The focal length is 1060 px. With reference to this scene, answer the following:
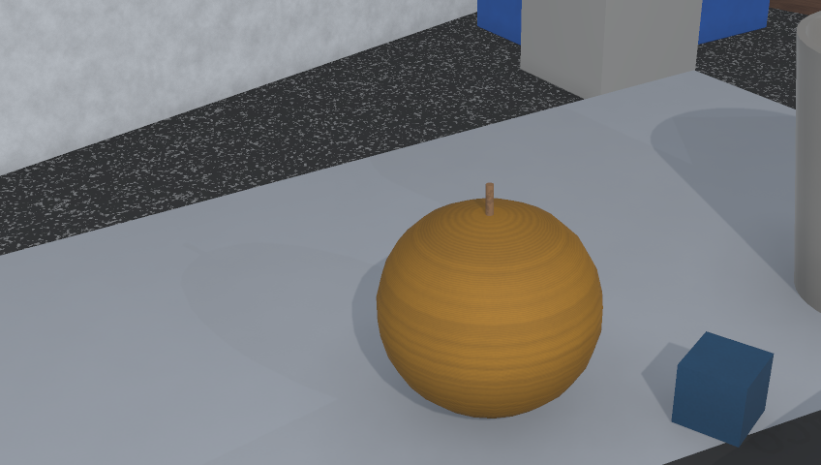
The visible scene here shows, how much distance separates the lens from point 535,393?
1.048 ft

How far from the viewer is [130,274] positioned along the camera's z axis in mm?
434

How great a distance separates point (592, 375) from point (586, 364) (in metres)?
0.04

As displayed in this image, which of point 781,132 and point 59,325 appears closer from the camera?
point 59,325

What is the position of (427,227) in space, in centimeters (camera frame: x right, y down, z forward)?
(0.5, -0.2, 32.9)

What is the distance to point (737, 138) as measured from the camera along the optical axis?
0.54 meters

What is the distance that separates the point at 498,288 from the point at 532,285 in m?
0.01

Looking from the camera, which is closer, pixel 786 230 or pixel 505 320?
pixel 505 320

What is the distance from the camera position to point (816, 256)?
385mm

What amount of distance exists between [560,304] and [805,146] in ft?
0.41

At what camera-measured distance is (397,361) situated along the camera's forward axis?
32.9 cm

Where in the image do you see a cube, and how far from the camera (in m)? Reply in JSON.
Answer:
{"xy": [721, 387], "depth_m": 0.323}

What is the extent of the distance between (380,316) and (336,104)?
2.77m

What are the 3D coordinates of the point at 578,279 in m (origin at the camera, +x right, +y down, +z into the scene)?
(0.050, 0.014, 0.319)

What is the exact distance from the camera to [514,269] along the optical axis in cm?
31.0

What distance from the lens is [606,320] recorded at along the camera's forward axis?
0.39 metres

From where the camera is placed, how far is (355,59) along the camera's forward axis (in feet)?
11.15

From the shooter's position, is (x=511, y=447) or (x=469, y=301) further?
(x=511, y=447)
